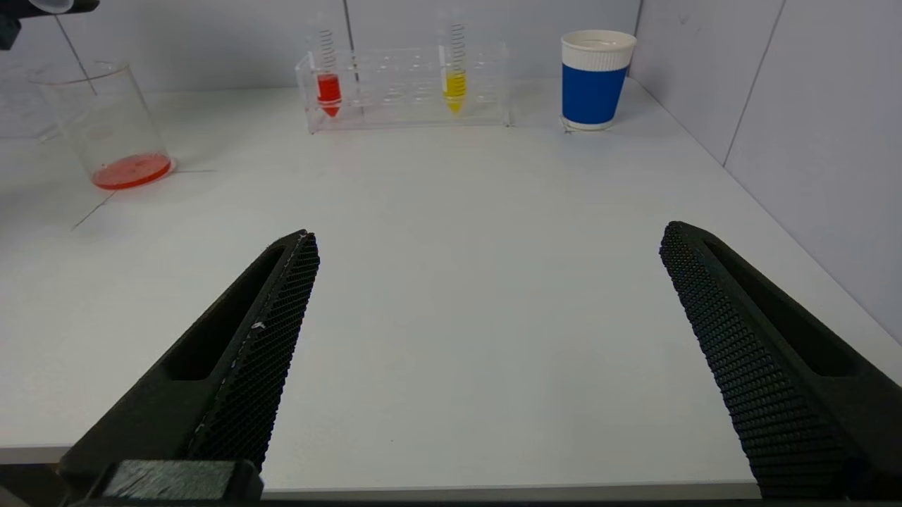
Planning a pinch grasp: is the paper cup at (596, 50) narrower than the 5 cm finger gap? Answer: Nope
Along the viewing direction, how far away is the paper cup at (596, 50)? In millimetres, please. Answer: Its depth is about 454 mm.
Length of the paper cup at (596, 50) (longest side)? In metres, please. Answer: Roughly 0.109 m at its longest.
